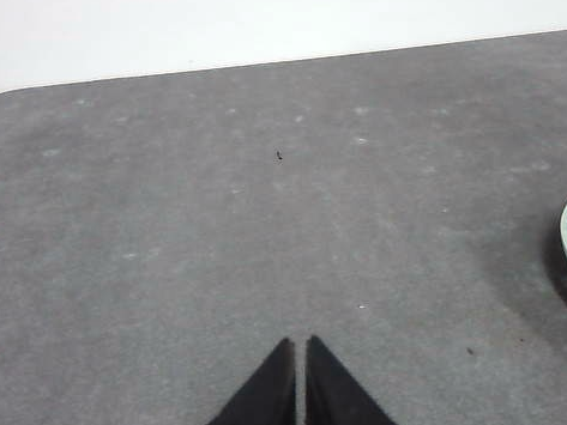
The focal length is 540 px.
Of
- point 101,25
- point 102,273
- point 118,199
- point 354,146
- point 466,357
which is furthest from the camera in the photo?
point 101,25

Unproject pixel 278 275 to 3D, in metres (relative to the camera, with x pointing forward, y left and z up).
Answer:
(0.334, 0.003, -0.039)

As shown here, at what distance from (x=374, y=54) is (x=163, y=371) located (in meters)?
0.543

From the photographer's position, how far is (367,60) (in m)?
0.680

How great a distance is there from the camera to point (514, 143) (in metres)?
0.460

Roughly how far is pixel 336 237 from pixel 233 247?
0.069m

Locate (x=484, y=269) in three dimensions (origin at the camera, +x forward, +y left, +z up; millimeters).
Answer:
(322, -120, -34)

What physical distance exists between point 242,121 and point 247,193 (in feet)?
0.482

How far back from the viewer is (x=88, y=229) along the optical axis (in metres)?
0.397

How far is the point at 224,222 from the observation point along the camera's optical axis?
39.0cm

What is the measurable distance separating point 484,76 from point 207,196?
36.2cm

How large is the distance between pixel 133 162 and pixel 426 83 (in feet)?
1.067

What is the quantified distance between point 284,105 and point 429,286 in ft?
1.036

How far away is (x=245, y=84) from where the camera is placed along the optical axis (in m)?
0.640

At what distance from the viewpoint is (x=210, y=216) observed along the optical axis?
1.312ft

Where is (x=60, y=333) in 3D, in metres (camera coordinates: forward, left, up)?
(0.307, 0.124, -0.067)

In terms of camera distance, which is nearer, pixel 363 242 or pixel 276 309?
pixel 276 309

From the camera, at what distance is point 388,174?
17.00 inches

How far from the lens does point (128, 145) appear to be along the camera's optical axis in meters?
0.518

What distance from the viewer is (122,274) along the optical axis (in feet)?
1.142

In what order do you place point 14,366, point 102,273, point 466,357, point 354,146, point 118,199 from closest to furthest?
point 466,357
point 14,366
point 102,273
point 118,199
point 354,146

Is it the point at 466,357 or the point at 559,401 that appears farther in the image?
the point at 466,357

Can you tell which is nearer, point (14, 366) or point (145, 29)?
point (14, 366)
